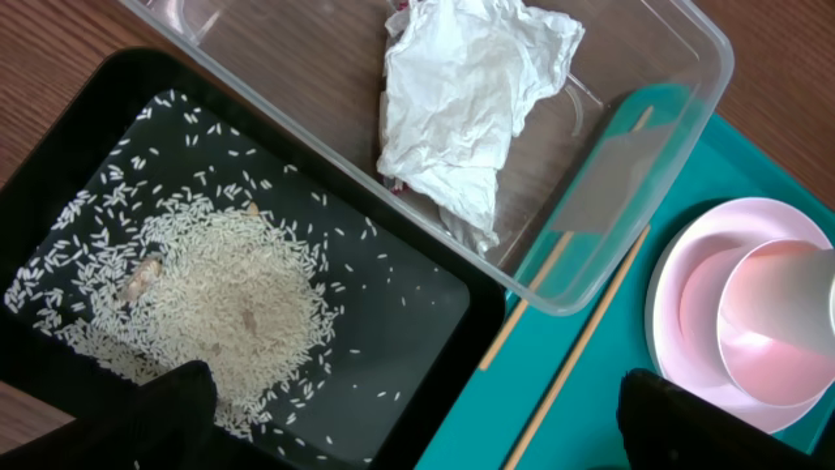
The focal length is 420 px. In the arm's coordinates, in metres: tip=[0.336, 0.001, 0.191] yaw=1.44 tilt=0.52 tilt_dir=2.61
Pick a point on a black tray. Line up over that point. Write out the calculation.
Black tray: at (59, 376)
Where the gripper would land: (356, 290)
Gap right in the image ≈ -0.168 m
Gap up in the image ≈ -0.046 m
Image right, in the arm's axes = (cos(yaw), sin(yaw)) = (cos(1.44), sin(1.44)) = (0.130, 0.991)
Image up, in the arm's axes = (-sin(yaw), cos(yaw)) = (-0.991, 0.130)
Move = gap right × image right + gap up × image up = -0.168 × (0.130, 0.991) + (-0.046) × (-0.991, 0.130) = (0.024, -0.172) m
New position = tip + move = (0.336, 0.001) + (0.024, -0.172) = (0.360, -0.171) m
Distance to move = √(0.024² + (-0.172)²) = 0.174 m
Lined up before the move (within 0.02 m)? 0.174 ≥ 0.02, so no
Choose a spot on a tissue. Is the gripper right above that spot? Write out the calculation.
Tissue: at (483, 51)
Where the gripper would land: (356, 290)
Gap right in the image ≈ 0.071 m
Gap up in the image ≈ 0.150 m
Image right, in the arm's axes = (cos(yaw), sin(yaw)) = (cos(1.44), sin(1.44)) = (0.130, 0.991)
Image up, in the arm's axes = (-sin(yaw), cos(yaw)) = (-0.991, 0.130)
Move = gap right × image right + gap up × image up = 0.071 × (0.130, 0.991) + 0.150 × (-0.991, 0.130) = (-0.139, 0.090) m
New position = tip + move = (0.336, 0.001) + (-0.139, 0.090) = (0.197, 0.091) m
Distance to move = √((-0.139)² + 0.090²) = 0.166 m
Lined up (within 0.02 m)? 0.166 ≥ 0.02, so no
